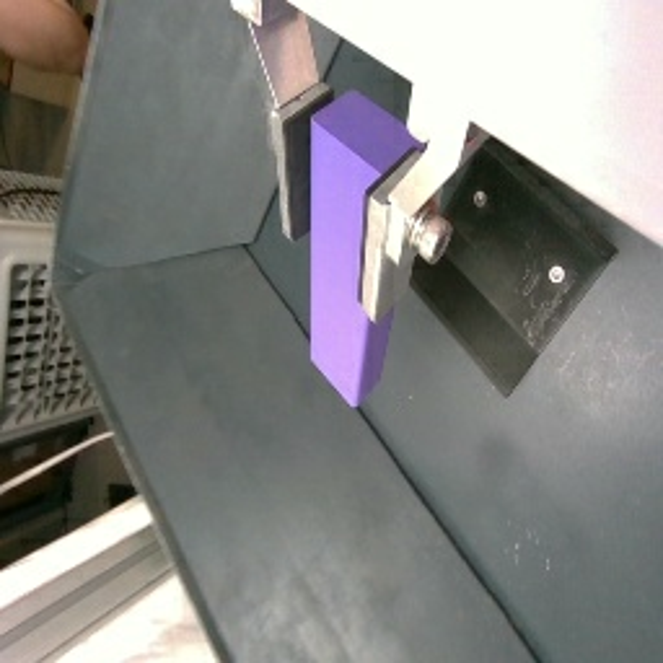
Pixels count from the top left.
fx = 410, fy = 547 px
The z-distance from the camera to pixel column 464, row 643 is 0.35m.
Relative to the camera, pixel column 47, row 99 sits at a depth of 2.03m.
Going straight from pixel column 164, row 550 to pixel column 73, row 394 covers 0.97m.
Pixel column 402, row 420 lies at a distance from pixel column 37, row 625 of about 0.35m.
Between pixel column 164, row 550 and pixel column 73, row 394, the one more in the foreground is pixel column 164, row 550.
Going straight from pixel column 343, row 379 to pixel column 464, row 643 covers 0.26m.
